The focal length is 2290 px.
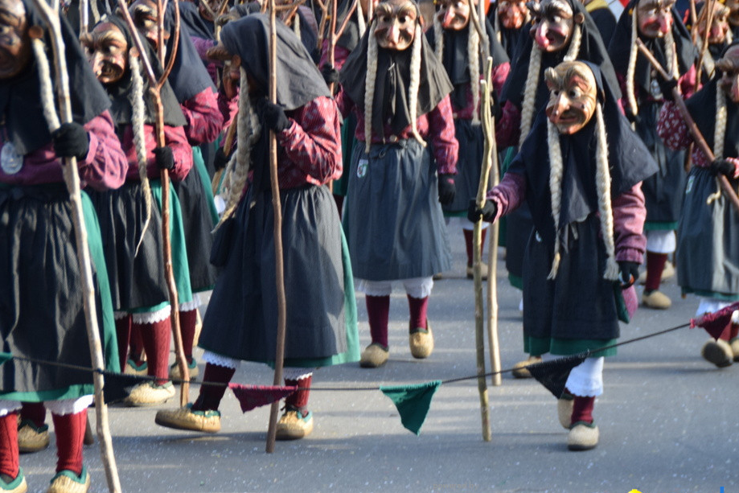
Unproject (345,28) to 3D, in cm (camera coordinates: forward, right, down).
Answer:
(1818, -19, -173)

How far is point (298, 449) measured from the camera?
33.0 feet

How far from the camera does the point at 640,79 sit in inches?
591

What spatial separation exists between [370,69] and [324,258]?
2805 mm

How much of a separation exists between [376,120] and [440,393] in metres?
1.80

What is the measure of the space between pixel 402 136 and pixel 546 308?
299 cm

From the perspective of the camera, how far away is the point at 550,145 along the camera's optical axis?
986cm

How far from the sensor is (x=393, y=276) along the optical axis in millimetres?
12532

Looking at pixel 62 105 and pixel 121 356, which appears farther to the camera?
pixel 121 356

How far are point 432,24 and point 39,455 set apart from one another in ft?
26.9

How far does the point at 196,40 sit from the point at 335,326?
293 inches

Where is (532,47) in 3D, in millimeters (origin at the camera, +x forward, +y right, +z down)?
(12335, 881, -1076)

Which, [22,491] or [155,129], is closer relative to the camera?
[22,491]

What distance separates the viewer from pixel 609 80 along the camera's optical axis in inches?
456

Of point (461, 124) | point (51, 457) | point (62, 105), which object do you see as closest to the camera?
point (62, 105)

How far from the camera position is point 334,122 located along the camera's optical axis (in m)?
9.91

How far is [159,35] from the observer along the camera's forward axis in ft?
34.7

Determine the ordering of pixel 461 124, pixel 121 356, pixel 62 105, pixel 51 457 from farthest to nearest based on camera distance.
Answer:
pixel 461 124, pixel 121 356, pixel 51 457, pixel 62 105

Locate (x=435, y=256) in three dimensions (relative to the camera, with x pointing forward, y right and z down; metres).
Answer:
(12.83, 0.37, 0.06)

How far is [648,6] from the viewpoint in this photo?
14635 mm

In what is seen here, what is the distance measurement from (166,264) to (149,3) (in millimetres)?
2138

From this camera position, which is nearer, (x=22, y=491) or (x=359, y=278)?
(x=22, y=491)

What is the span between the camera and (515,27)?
55.2 feet
